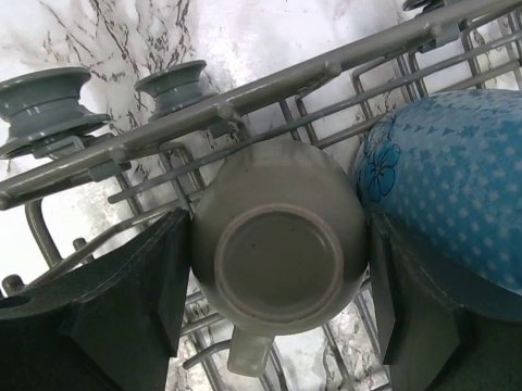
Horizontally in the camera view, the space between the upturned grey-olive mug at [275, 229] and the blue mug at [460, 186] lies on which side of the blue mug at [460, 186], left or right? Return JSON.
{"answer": "left"}

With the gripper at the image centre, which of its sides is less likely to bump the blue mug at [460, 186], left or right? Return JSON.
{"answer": "left"}

